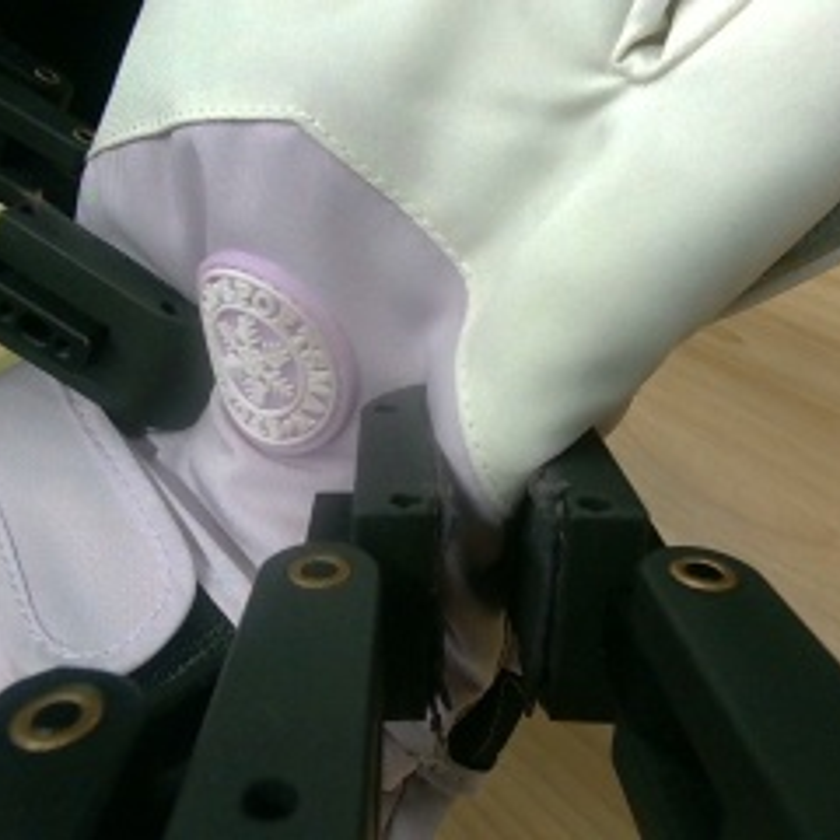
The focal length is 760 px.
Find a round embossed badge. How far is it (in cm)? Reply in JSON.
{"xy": [281, 358], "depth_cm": 10.3}
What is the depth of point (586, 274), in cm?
8.1
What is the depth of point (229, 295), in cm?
9.8
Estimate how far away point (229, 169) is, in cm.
9.3
